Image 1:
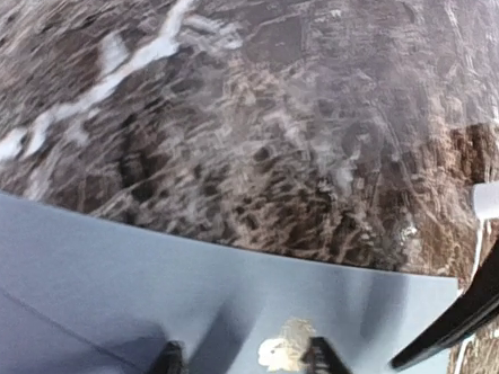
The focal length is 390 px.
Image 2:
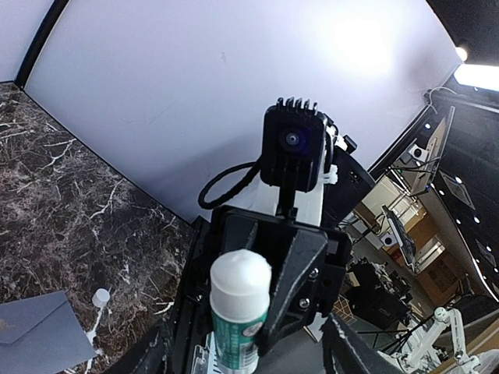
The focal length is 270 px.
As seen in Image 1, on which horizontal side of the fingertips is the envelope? Left.
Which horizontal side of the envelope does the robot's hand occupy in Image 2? Right.
